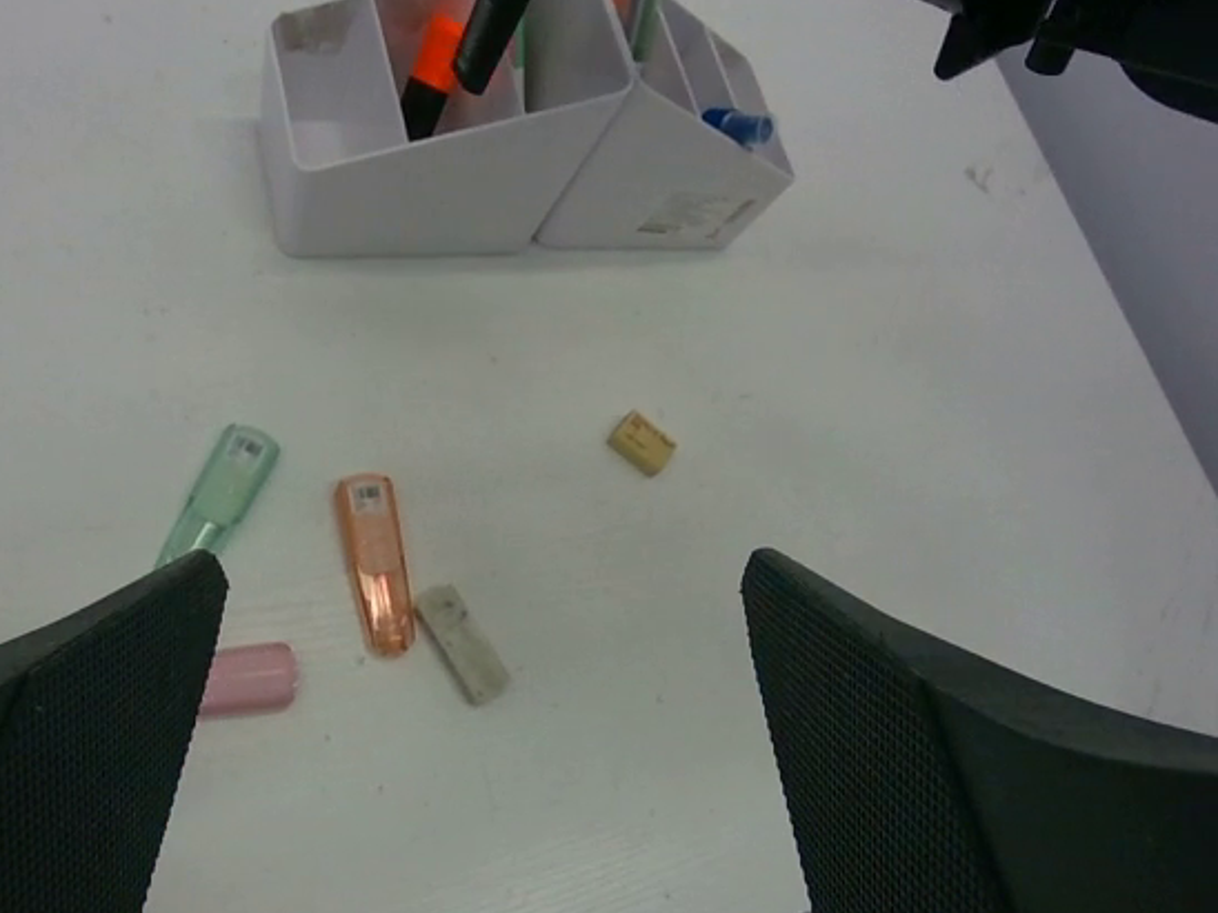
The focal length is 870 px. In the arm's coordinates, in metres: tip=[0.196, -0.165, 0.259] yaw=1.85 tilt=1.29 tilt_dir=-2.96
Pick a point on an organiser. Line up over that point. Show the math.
Organiser: pixel (465, 187)
Going straight down, the gripper lands at: (305, 772)
Offset right in the image ≈ 0.043 m
Offset up in the image ≈ 0.269 m
Image right, in the arm's axes = (cos(yaw), sin(yaw)) = (cos(1.85), sin(1.85)) = (-0.276, 0.961)
Image up, in the arm's axes = (-sin(yaw), cos(yaw)) = (-0.961, -0.276)
Move = offset right · image right + offset up · image up = 0.043 · (-0.276, 0.961) + 0.269 · (-0.961, -0.276) = (-0.270, -0.033) m
New position = tip + move = (0.196, -0.165) + (-0.270, -0.033) = (-0.074, -0.198) m
Length of the move = √((-0.270)² + (-0.033)²) = 0.272 m
Lined up already (within 0.02 m)? 0.272 ≥ 0.02, so no
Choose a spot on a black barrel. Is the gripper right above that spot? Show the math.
Black barrel: pixel (503, 1)
Going straight down, the gripper lands at: (305, 772)
Offset right in the image ≈ 0.033 m
Offset up in the image ≈ 0.284 m
Image right, in the arm's axes = (cos(yaw), sin(yaw)) = (cos(1.85), sin(1.85)) = (-0.276, 0.961)
Image up, in the arm's axes = (-sin(yaw), cos(yaw)) = (-0.961, -0.276)
Move = offset right · image right + offset up · image up = 0.033 · (-0.276, 0.961) + 0.284 · (-0.961, -0.276) = (-0.282, -0.047) m
New position = tip + move = (0.196, -0.165) + (-0.282, -0.047) = (-0.086, -0.212) m
Length of the move = √((-0.282)² + (-0.047)²) = 0.286 m
Lined up (within 0.02 m)? 0.286 ≥ 0.02, so no
